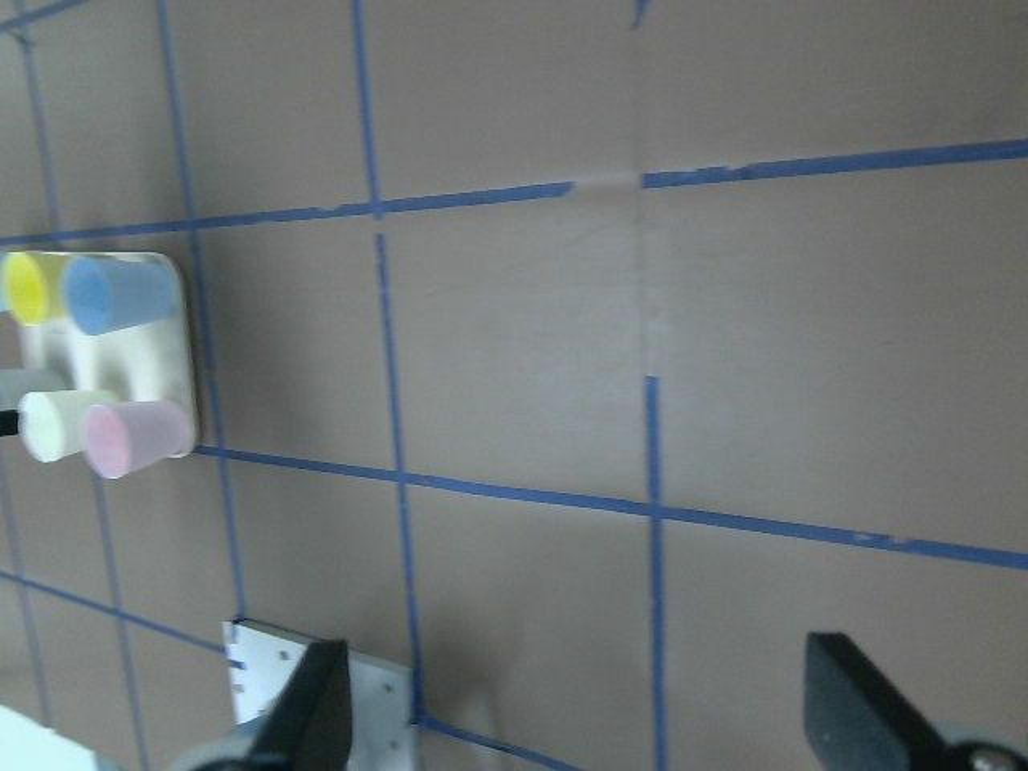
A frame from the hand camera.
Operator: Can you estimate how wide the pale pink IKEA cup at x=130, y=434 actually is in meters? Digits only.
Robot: 0.067
